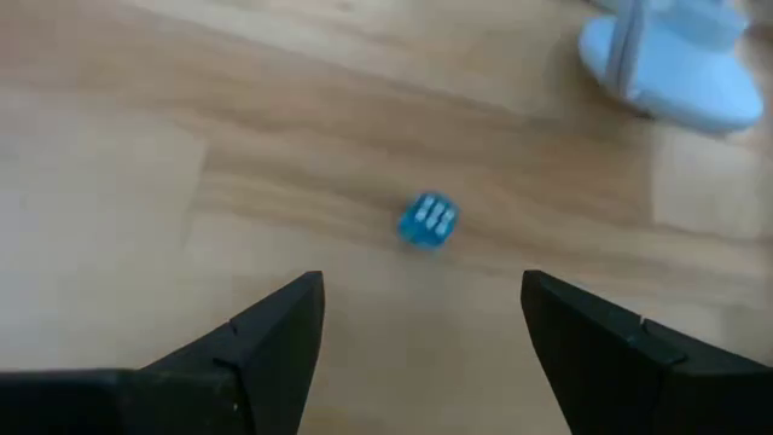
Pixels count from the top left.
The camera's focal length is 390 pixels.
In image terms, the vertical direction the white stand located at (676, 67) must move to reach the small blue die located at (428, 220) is down.
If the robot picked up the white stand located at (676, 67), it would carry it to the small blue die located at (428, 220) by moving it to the left in the frame.
